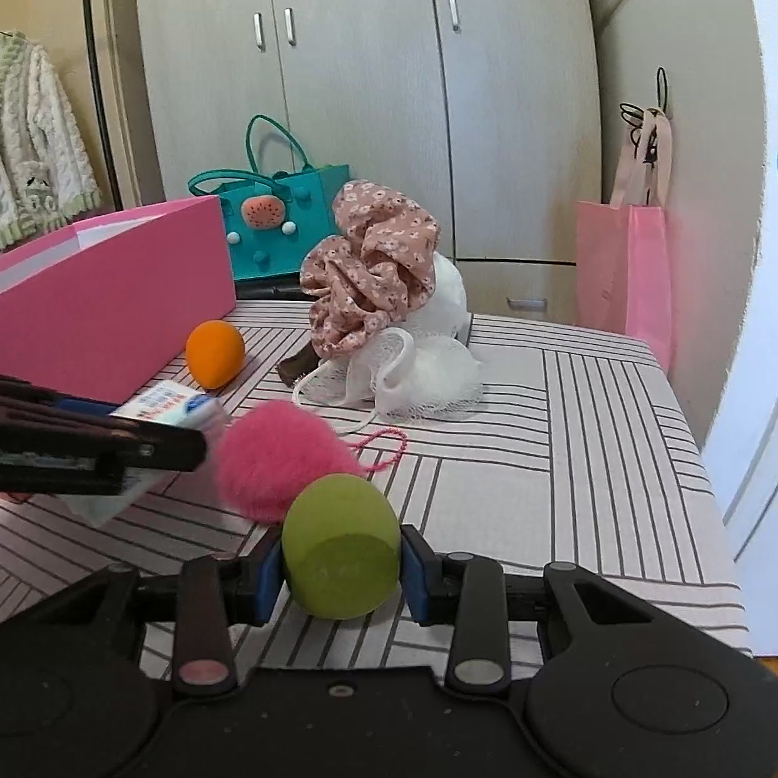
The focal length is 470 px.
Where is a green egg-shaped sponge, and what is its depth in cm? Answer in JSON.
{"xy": [340, 526], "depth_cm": 12.2}
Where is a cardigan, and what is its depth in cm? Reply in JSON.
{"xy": [0, 168], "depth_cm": 79.5}
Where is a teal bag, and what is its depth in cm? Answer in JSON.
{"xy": [268, 244], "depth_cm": 87.2}
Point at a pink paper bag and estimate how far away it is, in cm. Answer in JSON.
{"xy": [622, 258], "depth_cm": 55.1}
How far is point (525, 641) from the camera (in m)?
0.134
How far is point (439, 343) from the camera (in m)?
0.236
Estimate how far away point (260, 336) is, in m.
0.366
